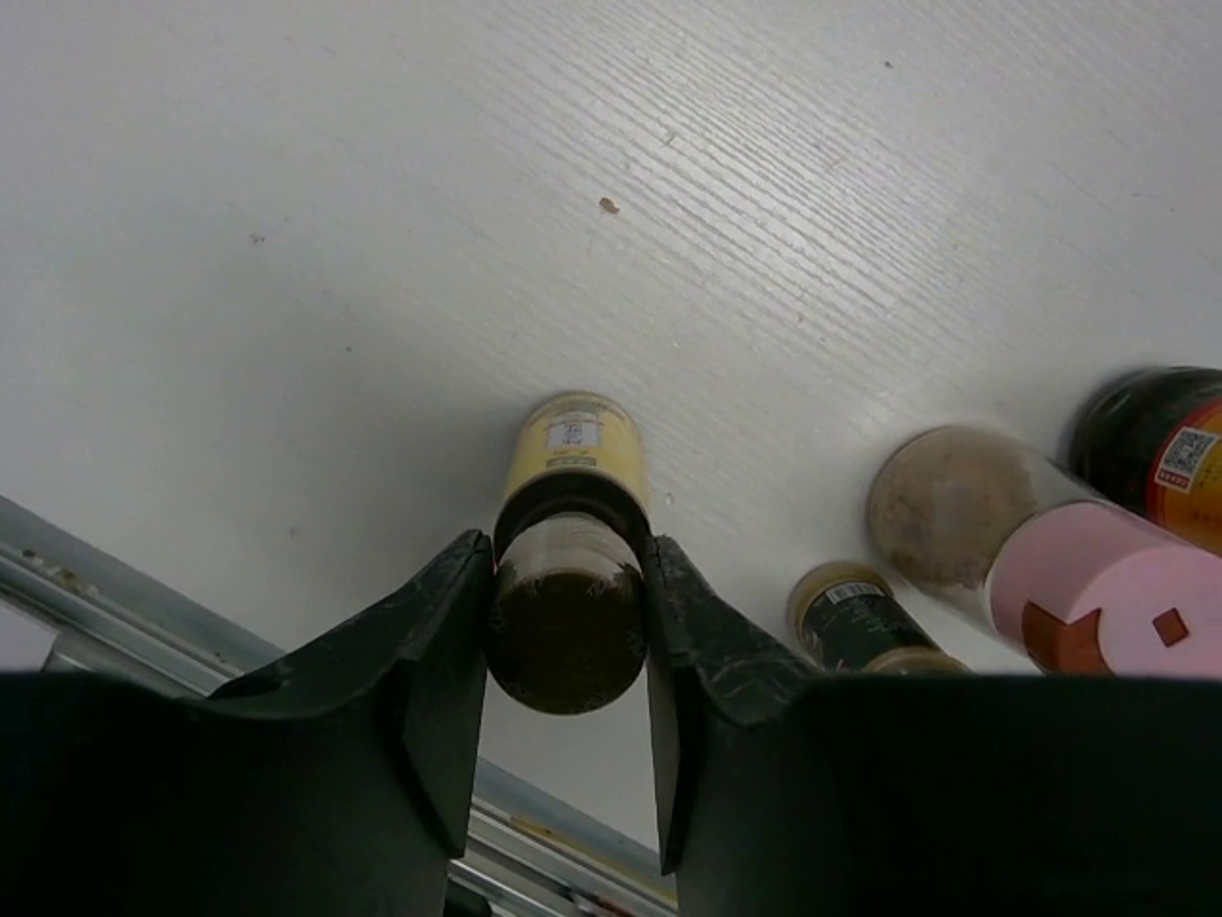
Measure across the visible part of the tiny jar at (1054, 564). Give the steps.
Real size: about 4.6 cm
Endpoints: (1010, 640), (1096, 495)
Apparent size = sqrt((1096 - 1010)^2 + (640 - 495)^2) = 169 px
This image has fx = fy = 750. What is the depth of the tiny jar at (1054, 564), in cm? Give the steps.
Distance from the camera = focal length * real size / apparent size = 750 * 4.6 / 169 = 20.4 cm
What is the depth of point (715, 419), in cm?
27.0
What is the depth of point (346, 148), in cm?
24.7
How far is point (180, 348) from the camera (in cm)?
26.2
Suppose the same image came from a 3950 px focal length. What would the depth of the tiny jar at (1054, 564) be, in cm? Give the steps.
Distance from the camera = focal length * real size / apparent size = 3950 * 4.6 / 169 = 107.5 cm
